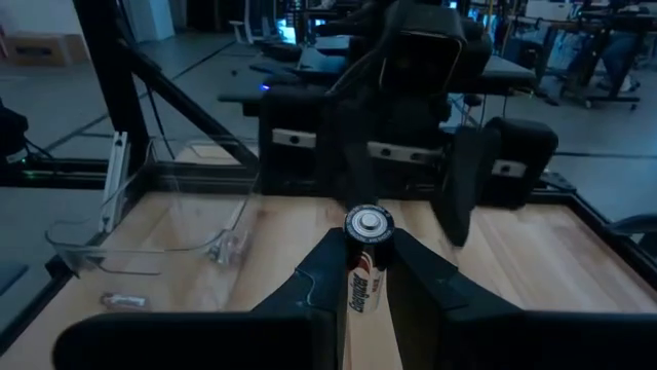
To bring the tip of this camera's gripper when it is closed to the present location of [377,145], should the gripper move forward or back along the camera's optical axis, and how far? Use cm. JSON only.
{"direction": "forward", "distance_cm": 11.2}

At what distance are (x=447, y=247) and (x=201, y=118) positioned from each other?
1.325 ft

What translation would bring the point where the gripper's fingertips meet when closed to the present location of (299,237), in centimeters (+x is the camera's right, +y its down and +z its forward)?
(-5.6, 5.4, 36.8)

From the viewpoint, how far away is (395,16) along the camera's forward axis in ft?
0.649

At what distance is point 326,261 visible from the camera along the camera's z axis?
3.15 inches

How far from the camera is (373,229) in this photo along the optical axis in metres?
0.096

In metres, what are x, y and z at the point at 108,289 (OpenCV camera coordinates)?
(-0.260, 0.119, 0.386)

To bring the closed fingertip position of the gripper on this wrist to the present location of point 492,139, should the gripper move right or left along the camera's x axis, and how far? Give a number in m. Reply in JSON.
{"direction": "right", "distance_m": 0.087}

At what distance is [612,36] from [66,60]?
689.9cm

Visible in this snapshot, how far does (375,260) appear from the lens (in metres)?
0.098

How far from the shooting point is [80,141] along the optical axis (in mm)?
2692

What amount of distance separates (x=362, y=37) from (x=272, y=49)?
102.4 cm

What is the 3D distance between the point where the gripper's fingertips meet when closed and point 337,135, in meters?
0.103

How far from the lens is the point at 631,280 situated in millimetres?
427

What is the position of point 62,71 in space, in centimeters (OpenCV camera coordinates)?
(-374.9, -161.0, 460.5)

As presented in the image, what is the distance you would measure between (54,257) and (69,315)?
10.7 cm

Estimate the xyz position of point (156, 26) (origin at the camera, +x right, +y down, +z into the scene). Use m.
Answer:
(-2.676, -2.462, 5.072)

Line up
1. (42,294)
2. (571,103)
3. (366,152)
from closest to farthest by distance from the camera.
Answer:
(366,152) → (42,294) → (571,103)

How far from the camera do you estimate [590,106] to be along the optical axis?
4.030 metres

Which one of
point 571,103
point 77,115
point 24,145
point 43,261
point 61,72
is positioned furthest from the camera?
point 61,72

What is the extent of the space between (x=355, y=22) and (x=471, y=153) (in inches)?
5.96

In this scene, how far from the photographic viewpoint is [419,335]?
70 mm

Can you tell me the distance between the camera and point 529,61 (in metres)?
4.520

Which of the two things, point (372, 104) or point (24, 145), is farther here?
point (24, 145)

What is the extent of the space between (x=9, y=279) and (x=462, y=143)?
514 mm

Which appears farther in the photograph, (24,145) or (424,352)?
(24,145)

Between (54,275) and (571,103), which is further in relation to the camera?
(571,103)
